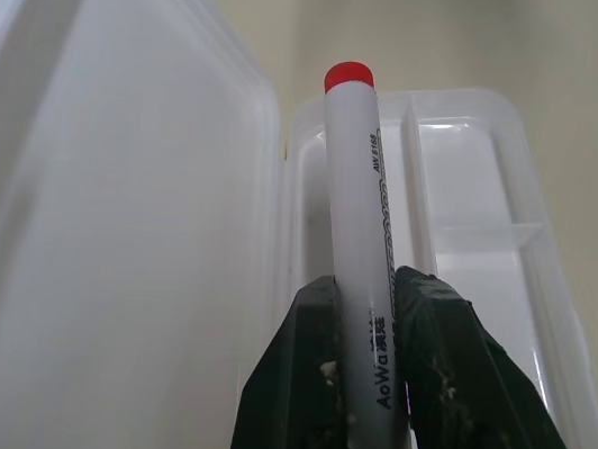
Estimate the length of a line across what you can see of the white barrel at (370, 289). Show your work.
Actual span ≈ 1.1 cm
Endpoints: (339, 292), (394, 288)
Apparent span = sqrt((394 - 339)^2 + (292 - 288)^2) = 55 px
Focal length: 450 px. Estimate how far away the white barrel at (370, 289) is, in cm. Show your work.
Depth = focal length * actual span / apparent span = 450 * 1.1 / 55 = 9.0 cm
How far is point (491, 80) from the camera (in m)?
0.190
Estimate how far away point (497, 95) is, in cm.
18.6
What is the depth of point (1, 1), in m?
0.079
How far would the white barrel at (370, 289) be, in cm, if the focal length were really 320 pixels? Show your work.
Depth = focal length * actual span / apparent span = 320 * 1.1 / 55 = 6.4 cm
